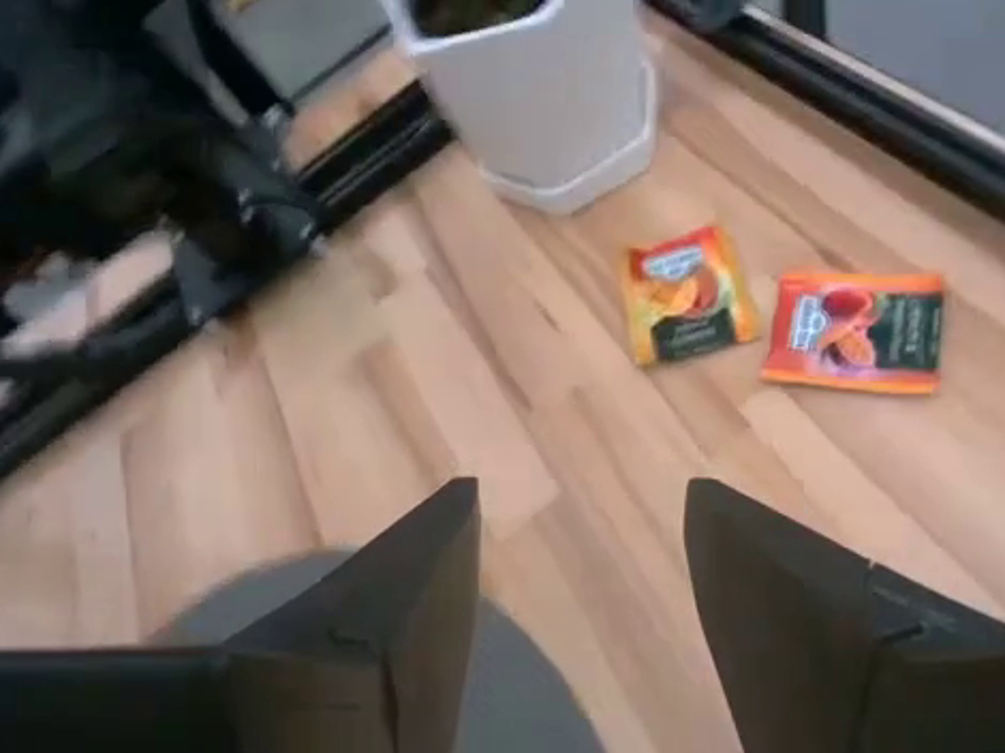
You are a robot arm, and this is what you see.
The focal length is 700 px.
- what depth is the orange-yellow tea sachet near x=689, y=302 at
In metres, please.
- Close to 0.379 metres.
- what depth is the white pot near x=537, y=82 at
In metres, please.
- Close to 0.366 metres.
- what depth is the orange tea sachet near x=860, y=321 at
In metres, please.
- Close to 0.333 metres.
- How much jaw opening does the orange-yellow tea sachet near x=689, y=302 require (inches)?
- Around 2.5 inches, I'd say.
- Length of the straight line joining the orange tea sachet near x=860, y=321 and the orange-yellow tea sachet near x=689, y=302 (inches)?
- Approximately 3.4 inches.
